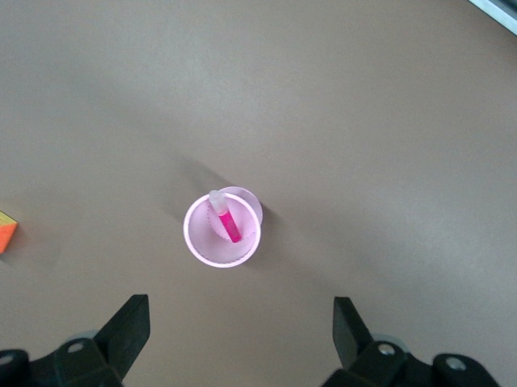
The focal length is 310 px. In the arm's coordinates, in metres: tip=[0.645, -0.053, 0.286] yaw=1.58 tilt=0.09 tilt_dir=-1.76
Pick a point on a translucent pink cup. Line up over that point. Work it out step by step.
Translucent pink cup: at (207, 238)
Going straight down, the gripper lands at: (271, 225)
Gap right in the picture ≈ -0.084 m
Gap up in the picture ≈ -0.011 m
Picture right, in the arm's axes = (cos(yaw), sin(yaw)) = (cos(1.58), sin(1.58)) = (-0.009, 1.000)
Picture up, in the arm's axes = (-sin(yaw), cos(yaw)) = (-1.000, -0.009)
Move = gap right × picture right + gap up × picture up = -0.084 × (-0.009, 1.000) + (-0.011) × (-1.000, -0.009) = (0.012, -0.084) m
New position = tip + move = (0.645, -0.053) + (0.012, -0.084) = (0.657, -0.137) m
Distance to move = √(0.012² + (-0.084)²) = 0.085 m
Lined up before the move (within 0.02 m)? 0.085 ≥ 0.02, so no
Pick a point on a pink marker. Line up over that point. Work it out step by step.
Pink marker: at (216, 197)
Going straight down, the gripper lands at: (271, 225)
Gap right in the picture ≈ -0.054 m
Gap up in the picture ≈ 0.048 m
Picture right, in the arm's axes = (cos(yaw), sin(yaw)) = (cos(1.58), sin(1.58)) = (-0.009, 1.000)
Picture up, in the arm's axes = (-sin(yaw), cos(yaw)) = (-1.000, -0.009)
Move = gap right × picture right + gap up × picture up = -0.054 × (-0.009, 1.000) + 0.048 × (-1.000, -0.009) = (-0.048, -0.054) m
New position = tip + move = (0.645, -0.053) + (-0.048, -0.054) = (0.597, -0.107) m
Distance to move = √((-0.048)² + (-0.054)²) = 0.072 m
Lined up before the move (within 0.02 m)? 0.072 ≥ 0.02, so no
